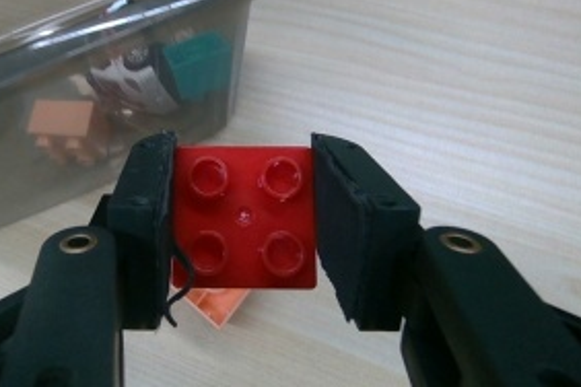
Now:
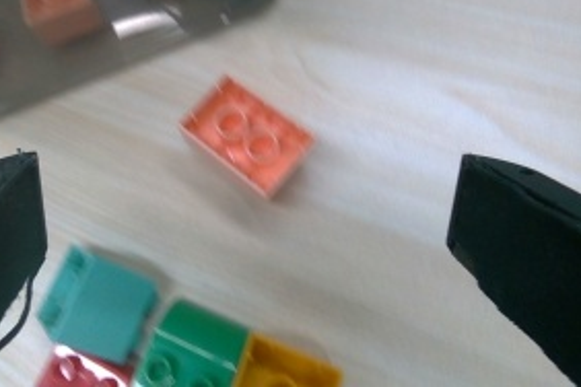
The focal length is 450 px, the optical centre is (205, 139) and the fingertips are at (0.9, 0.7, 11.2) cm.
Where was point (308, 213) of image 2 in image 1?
[259, 332]
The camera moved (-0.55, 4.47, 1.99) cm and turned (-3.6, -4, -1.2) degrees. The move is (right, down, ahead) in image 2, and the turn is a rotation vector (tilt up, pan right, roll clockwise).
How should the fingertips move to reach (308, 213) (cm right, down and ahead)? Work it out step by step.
In image 1: (259, 332)
Lens distortion: small
Without the rotation = (259, 332) rotated by (3.6, 4, 1.2) degrees = (286, 303)
Shift in y = 303 - 213 = 90 px
Pixels from centre = 303 - 139 = 164 px
Depth = (focal length * move down - pixels from centre * move ahead) / shift = (450 * 4.47 - 164 * 1.99) / 90 = (2011.5 - 326.36) / 90 = 1685.14 / 90 = 18.7 cm
Right of the camera = (x - centre x) * depth / focal length = (308 - 205) * 18.7 / 450 = 4.3 cm
Down from the camera = (y - centre y) * depth / focal length = (213 - 139) * 18.7 / 450 = 3.1 cm
Offset = (right, down, depth) - fingertips = (4.3, 3.1, 18.7) - (0.9, 0.7, 11.2) = (3.4, 2.4, 7.5) cm
Between the fingers? no
